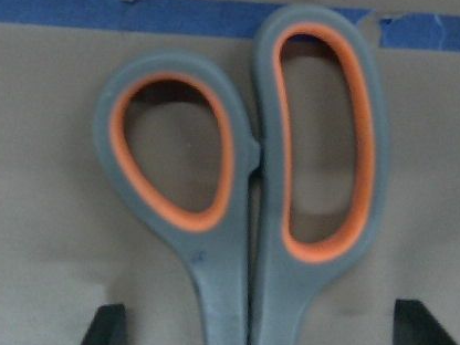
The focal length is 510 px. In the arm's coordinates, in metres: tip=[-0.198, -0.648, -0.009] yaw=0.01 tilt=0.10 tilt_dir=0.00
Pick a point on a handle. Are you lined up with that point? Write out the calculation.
Handle: at (294, 269)
Spot straight below the gripper: (257, 324)
Error right in the picture ≈ 0.007 m
Error up in the picture ≈ 0.023 m
Picture right, in the arm's axes = (cos(yaw), sin(yaw)) = (cos(0.01), sin(0.01)) = (1.000, 0.010)
Picture up, in the arm's axes = (-sin(yaw), cos(yaw)) = (-0.010, 1.000)
Move = error right × picture right + error up × picture up = 0.007 × (1.000, 0.010) + 0.023 × (-0.010, 1.000) = (0.007, 0.023) m
Target = tip + move = (-0.198, -0.648) + (0.007, 0.023) = (-0.191, -0.625) m
Distance to move = √(0.007² + 0.023²) = 0.024 m
Lined up (within 0.02 m)? 0.024 ≥ 0.02, so no
